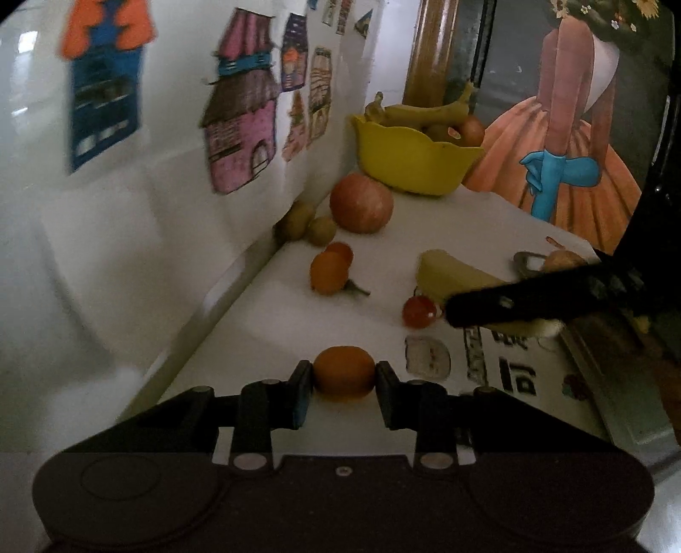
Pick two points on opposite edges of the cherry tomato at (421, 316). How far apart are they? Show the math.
True size ≈ 2.3 cm
Opposite edges: (406, 301), (430, 325)
Apparent size = sqrt((430 - 406)^2 + (325 - 301)^2) = 34 px
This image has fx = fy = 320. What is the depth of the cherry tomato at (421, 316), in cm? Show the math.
Distance = focal length * true size / apparent size = 320 * 2.3 / 34 = 21.6 cm
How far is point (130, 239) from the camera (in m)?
0.100
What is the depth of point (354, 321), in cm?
21.6
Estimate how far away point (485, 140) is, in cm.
69.5
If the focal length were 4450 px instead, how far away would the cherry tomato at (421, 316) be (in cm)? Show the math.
Distance = focal length * true size / apparent size = 4450 * 2.3 / 34 = 301.0 cm
